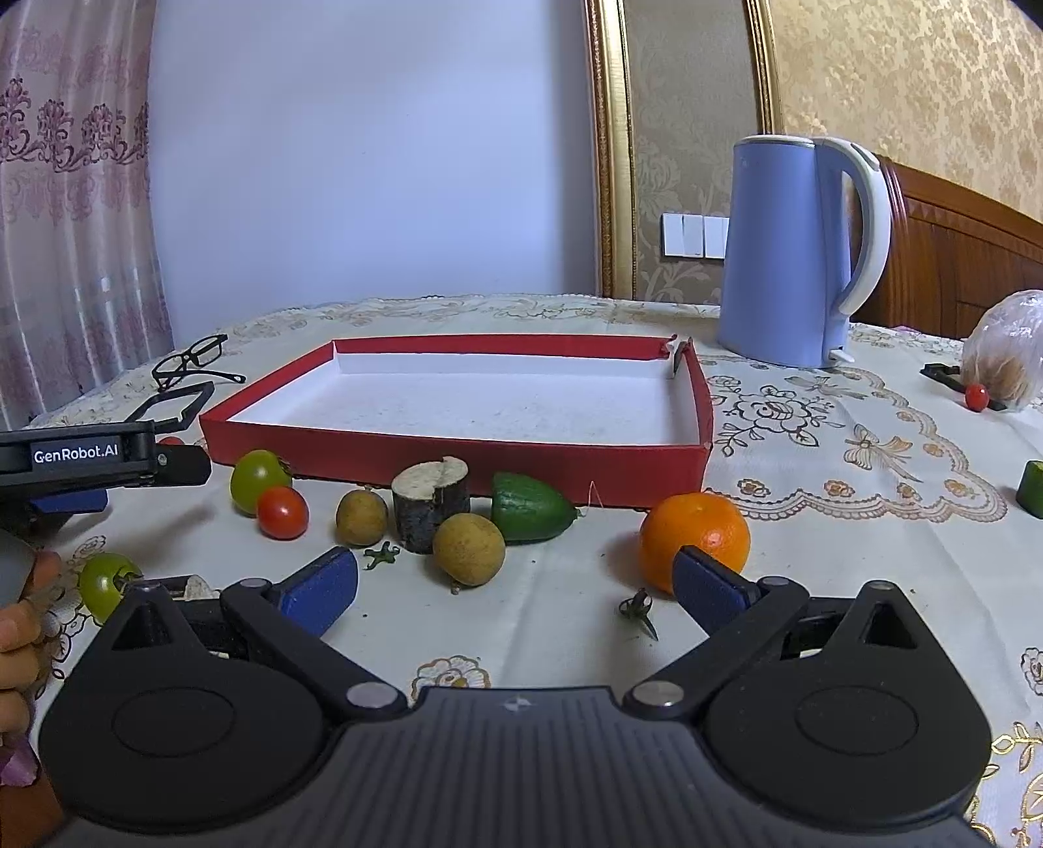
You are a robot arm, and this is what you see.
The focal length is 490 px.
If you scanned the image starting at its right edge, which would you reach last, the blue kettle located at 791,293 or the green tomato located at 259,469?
The green tomato
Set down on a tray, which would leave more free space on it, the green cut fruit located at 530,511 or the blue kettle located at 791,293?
The green cut fruit
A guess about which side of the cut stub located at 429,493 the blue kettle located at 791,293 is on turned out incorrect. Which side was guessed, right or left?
Left
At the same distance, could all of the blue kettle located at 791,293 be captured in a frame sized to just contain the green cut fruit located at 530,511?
No
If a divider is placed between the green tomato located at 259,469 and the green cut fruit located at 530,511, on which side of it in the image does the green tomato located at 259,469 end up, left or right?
Left
